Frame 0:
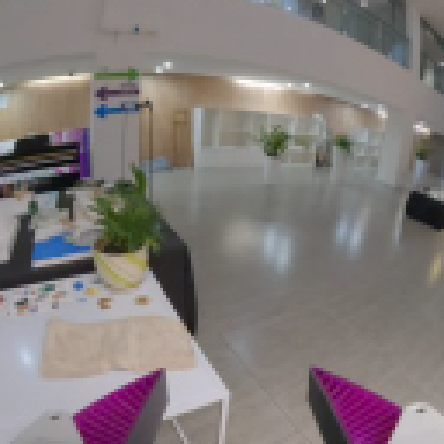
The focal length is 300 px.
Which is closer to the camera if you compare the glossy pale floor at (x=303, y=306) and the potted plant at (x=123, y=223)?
the potted plant
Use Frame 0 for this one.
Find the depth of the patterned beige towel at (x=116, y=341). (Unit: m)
0.67m
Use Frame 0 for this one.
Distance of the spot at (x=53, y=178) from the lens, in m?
3.75m
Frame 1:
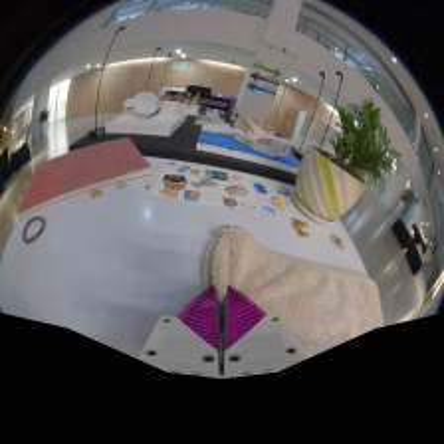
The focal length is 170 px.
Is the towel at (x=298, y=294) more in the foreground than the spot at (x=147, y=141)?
yep
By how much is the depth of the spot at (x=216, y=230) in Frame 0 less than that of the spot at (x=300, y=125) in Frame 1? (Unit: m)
1.16m
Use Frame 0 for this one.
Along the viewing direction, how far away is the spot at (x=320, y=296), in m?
2.41m
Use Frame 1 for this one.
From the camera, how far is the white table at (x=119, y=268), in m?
0.19m
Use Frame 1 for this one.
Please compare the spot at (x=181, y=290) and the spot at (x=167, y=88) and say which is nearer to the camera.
the spot at (x=181, y=290)
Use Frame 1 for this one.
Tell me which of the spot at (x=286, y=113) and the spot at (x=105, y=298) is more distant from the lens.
the spot at (x=286, y=113)
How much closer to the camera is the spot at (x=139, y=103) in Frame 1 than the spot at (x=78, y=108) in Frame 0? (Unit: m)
4.51m
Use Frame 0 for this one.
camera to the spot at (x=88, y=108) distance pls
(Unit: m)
5.22m
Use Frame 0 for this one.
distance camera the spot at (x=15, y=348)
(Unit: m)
0.61m
